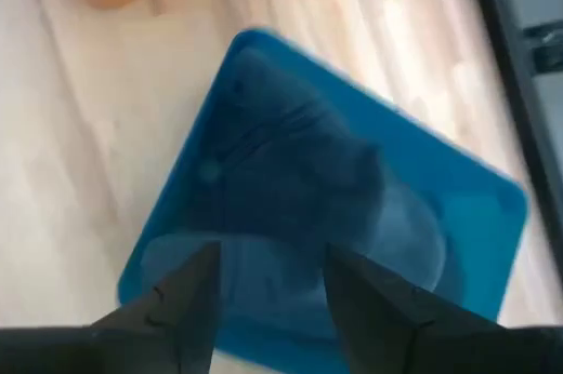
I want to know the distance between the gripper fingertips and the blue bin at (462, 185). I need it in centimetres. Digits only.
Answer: 24
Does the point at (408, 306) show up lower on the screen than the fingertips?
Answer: yes
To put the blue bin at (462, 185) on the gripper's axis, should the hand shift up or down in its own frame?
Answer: down
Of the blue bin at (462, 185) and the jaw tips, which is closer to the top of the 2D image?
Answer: the blue bin at (462, 185)
